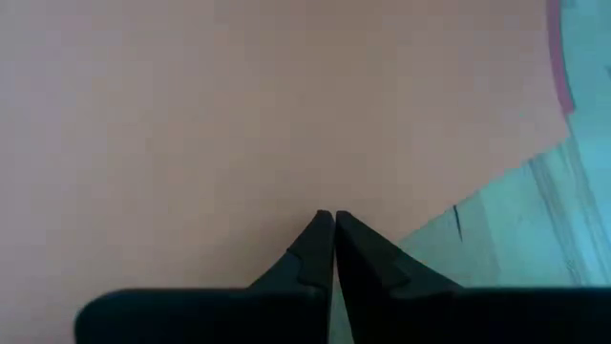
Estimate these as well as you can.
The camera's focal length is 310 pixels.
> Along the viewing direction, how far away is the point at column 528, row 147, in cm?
The depth is 14.0 centimetres.
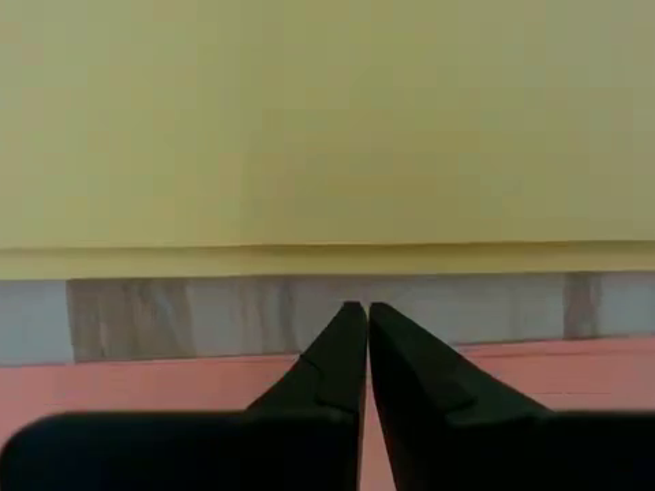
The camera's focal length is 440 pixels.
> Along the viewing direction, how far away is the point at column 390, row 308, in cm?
The depth is 10.0 centimetres.
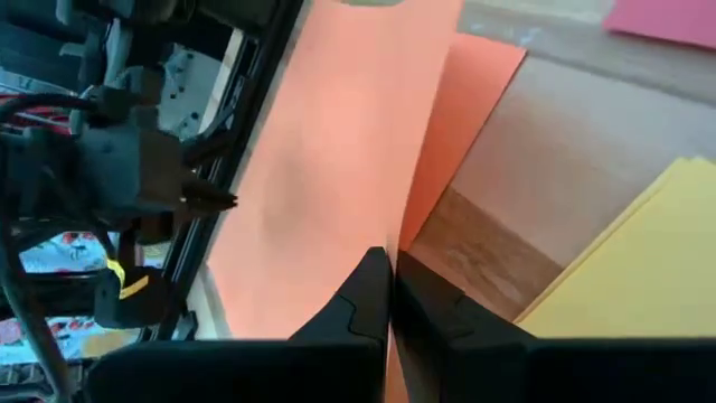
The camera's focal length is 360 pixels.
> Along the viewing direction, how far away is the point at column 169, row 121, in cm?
The depth is 329.5 centimetres.
